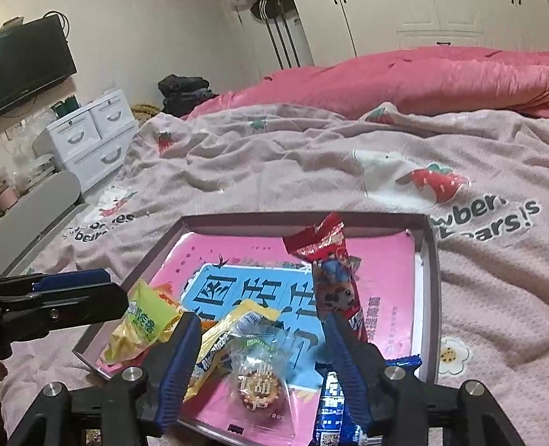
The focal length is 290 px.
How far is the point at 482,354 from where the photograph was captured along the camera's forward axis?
0.483 ft

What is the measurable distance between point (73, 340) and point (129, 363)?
0.355 feet

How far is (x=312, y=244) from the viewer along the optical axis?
17.2 centimetres

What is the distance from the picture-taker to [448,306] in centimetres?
19.2

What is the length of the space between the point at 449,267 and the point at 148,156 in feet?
2.377

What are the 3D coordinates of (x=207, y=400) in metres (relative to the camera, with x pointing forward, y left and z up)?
(0.179, 0.050, -0.132)

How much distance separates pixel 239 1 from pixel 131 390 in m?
3.622

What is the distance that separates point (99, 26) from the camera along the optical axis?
139.8cm

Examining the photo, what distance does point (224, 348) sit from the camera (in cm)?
19.0

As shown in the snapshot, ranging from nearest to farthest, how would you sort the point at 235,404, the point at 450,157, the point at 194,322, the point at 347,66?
the point at 194,322
the point at 235,404
the point at 450,157
the point at 347,66

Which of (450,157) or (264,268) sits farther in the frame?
(450,157)

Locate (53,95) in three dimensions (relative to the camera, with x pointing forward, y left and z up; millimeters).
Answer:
(1210, 1325, 813)

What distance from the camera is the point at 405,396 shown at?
0.062 m

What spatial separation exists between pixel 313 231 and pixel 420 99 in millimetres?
536

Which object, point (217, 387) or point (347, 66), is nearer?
point (217, 387)

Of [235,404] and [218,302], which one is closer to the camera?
[235,404]

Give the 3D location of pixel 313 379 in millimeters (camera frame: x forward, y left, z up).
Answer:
(177, -28, -110)

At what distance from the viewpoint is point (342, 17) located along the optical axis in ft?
6.314

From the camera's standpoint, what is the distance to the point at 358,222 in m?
0.281

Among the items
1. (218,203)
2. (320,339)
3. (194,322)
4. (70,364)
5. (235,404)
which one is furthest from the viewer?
(218,203)

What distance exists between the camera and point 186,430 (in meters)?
0.162

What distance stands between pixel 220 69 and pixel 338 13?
53.82 inches

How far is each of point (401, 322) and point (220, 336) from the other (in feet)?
0.450
